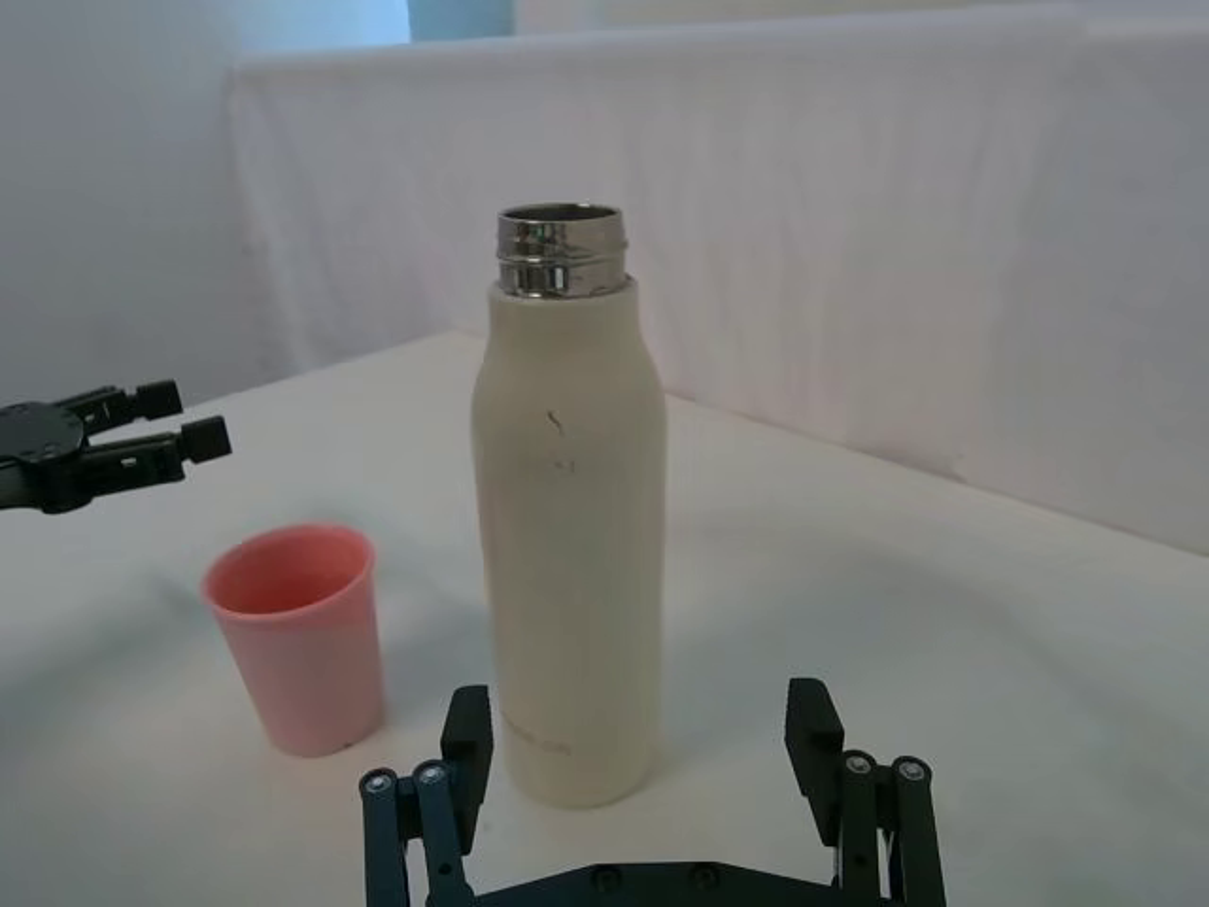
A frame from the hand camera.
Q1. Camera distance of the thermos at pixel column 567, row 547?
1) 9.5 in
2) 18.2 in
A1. 1

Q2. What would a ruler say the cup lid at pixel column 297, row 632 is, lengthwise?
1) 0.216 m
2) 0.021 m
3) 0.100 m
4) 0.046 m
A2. 3

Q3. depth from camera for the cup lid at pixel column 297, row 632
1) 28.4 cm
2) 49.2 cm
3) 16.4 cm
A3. 1

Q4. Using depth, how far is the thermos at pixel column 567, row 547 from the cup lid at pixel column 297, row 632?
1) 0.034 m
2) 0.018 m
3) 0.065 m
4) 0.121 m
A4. 4

